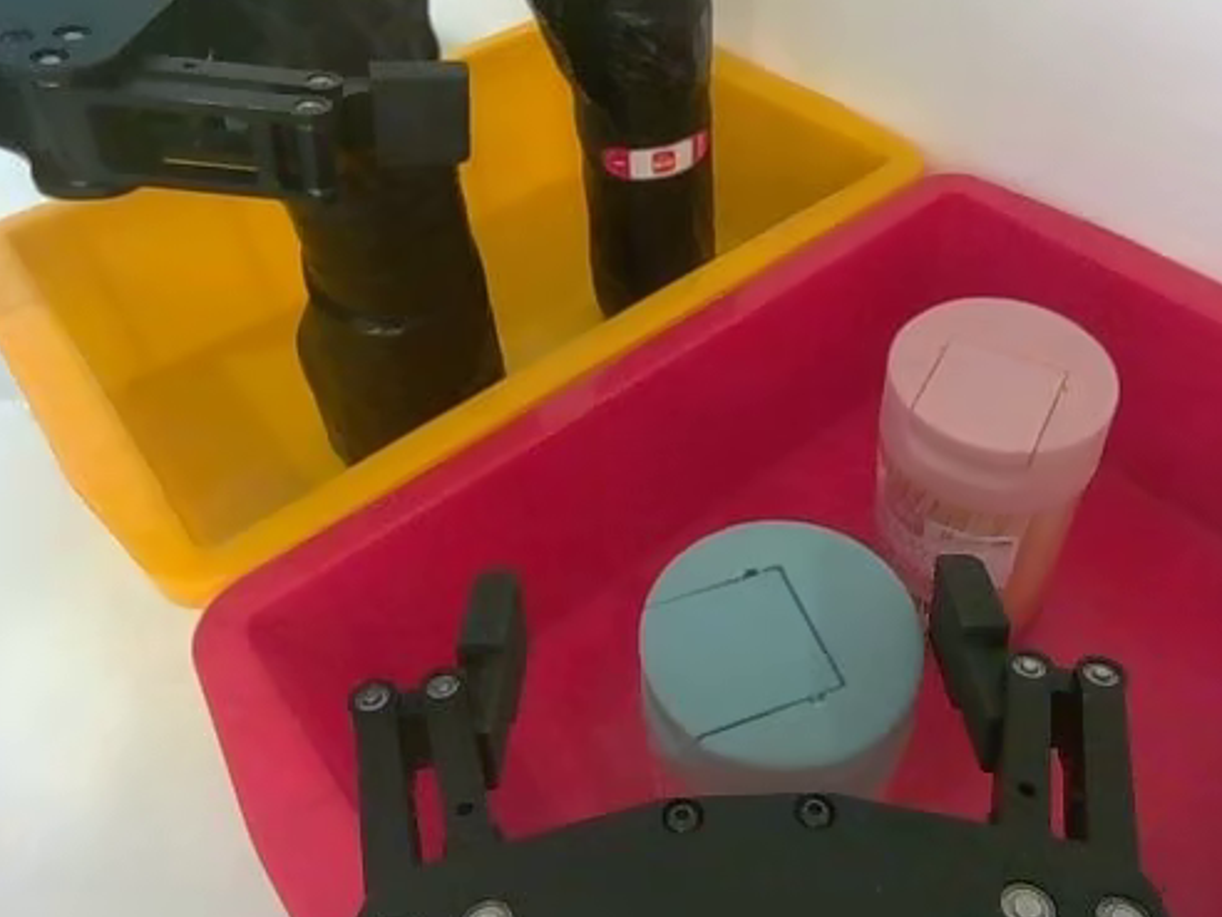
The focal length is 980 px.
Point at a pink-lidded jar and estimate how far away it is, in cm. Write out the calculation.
Position in the image: (994, 416)
Edges: (877, 438), (1093, 475)
Span in pixels = √((1093 − 877)² + (475 − 438)²) = 219 px
Actual span ≈ 4.5 cm
Depth = focal length × actual span / span in pixels = 980 × 4.5 / 219 = 20.1 cm
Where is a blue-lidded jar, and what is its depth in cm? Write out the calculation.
Position in the image: (781, 664)
Edges: (642, 656), (922, 656)
Span in pixels = 922 − 642 = 280 px
Actual span ≈ 4.7 cm
Depth = focal length × actual span / span in pixels = 980 × 4.7 / 280 = 16.4 cm
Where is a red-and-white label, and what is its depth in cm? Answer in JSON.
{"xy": [656, 160], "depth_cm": 29.1}
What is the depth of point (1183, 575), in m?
0.259
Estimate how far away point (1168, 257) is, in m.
0.262
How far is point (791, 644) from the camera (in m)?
0.163
